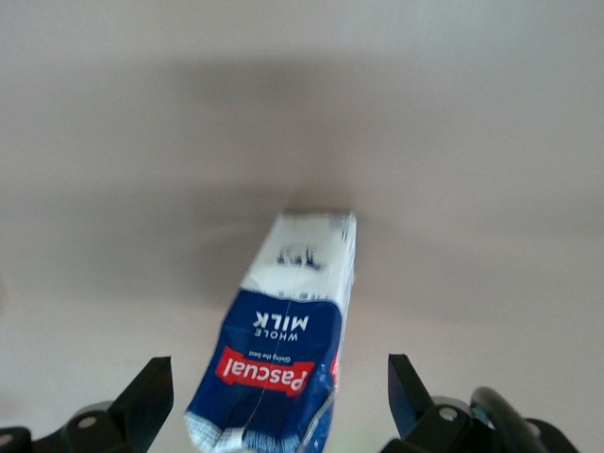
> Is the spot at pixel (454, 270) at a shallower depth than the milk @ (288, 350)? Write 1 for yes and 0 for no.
0
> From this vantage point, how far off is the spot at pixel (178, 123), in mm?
Around 311 mm.
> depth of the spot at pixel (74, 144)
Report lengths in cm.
About 33.4 cm from the camera.
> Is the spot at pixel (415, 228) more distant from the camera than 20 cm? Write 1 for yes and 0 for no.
1
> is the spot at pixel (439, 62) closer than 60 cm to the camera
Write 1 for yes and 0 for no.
1
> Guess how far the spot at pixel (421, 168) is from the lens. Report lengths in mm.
Its depth is about 303 mm.
